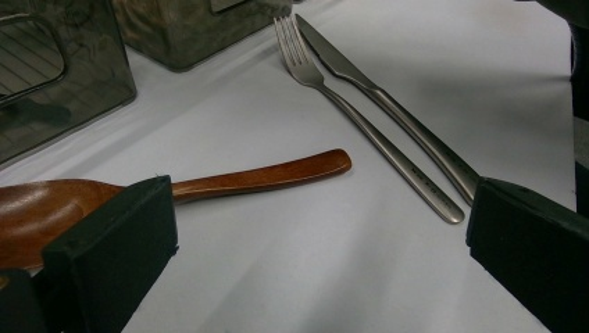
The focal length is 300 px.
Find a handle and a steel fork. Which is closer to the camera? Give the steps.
Handle: pixel (325, 164), depth ≈ 17.2 cm
Steel fork: pixel (303, 70), depth ≈ 23.6 cm
Depths: 17.2 < 23.6
Closer to the camera: handle
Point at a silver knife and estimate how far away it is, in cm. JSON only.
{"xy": [459, 171], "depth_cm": 18.4}
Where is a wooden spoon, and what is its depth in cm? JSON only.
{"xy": [43, 206], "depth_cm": 12.5}
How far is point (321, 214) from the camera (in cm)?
15.8
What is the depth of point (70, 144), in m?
0.16
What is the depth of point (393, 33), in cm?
30.4
